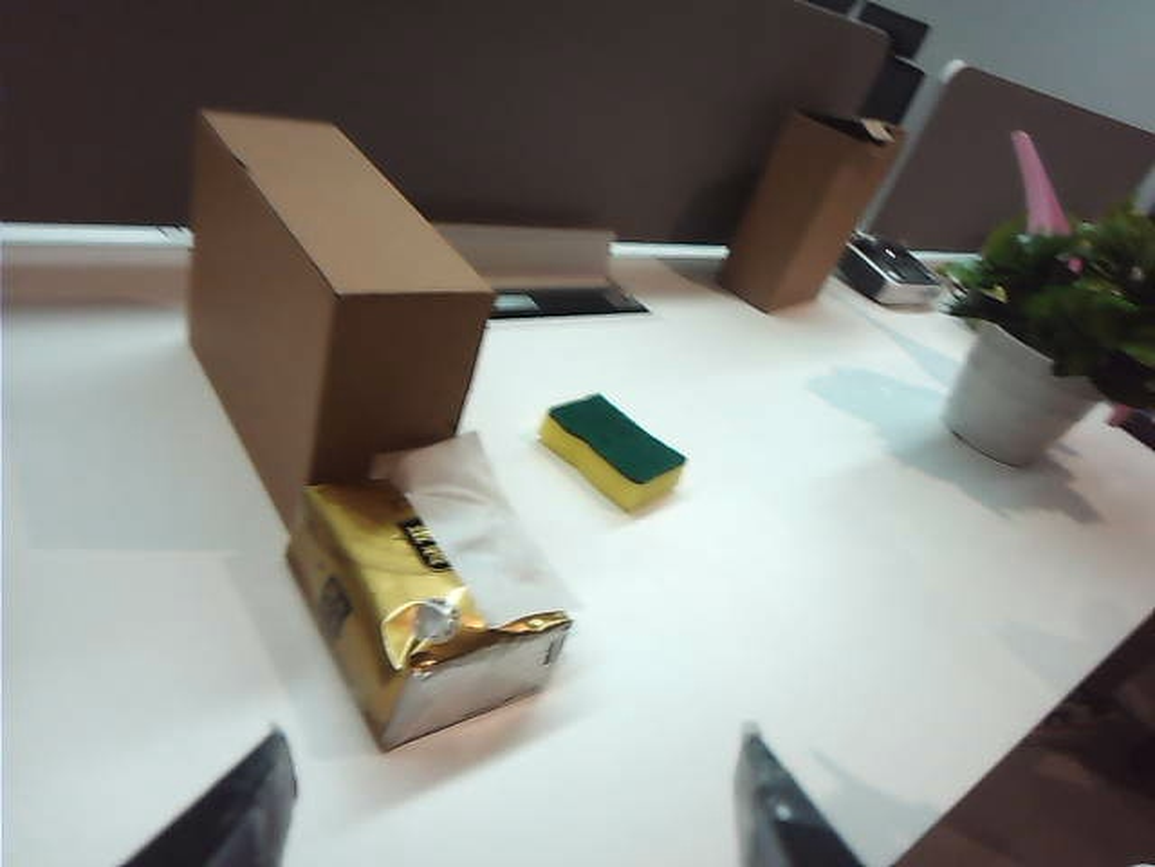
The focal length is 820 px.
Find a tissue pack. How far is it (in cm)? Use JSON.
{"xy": [426, 667], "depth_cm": 37.8}
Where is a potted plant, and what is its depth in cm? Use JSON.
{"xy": [1060, 293], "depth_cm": 79.5}
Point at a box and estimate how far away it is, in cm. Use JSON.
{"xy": [338, 315], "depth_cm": 39.6}
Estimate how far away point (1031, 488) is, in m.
0.906
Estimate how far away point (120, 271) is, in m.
0.661
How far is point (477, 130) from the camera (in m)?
0.802
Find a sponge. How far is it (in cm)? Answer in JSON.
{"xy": [627, 465], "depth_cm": 62.1}
